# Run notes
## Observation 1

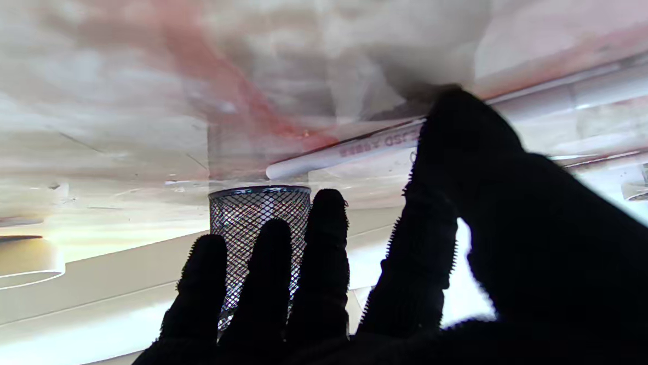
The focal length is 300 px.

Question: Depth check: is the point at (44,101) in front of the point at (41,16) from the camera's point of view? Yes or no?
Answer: No

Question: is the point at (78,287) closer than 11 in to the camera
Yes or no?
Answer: No

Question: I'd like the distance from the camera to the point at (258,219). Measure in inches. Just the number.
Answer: 8.1

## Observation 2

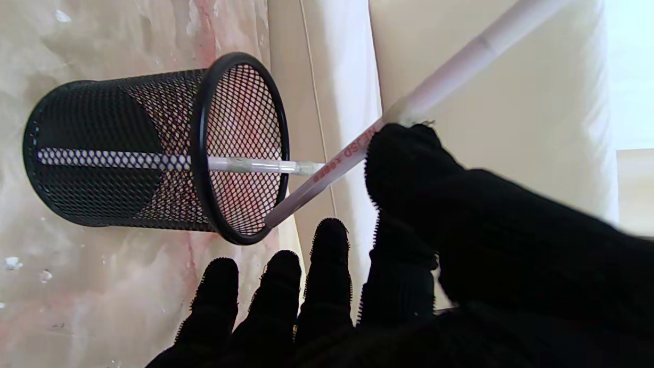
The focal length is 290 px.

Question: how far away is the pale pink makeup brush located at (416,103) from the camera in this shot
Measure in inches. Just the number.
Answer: 3.8

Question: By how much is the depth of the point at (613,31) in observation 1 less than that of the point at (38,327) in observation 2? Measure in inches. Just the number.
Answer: 2.8

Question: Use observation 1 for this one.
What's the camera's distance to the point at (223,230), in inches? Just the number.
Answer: 8.5

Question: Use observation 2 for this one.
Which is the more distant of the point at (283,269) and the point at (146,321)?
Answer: point at (146,321)

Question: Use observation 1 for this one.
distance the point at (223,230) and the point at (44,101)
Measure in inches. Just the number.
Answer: 6.3

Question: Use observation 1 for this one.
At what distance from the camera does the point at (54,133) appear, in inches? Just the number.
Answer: 3.3

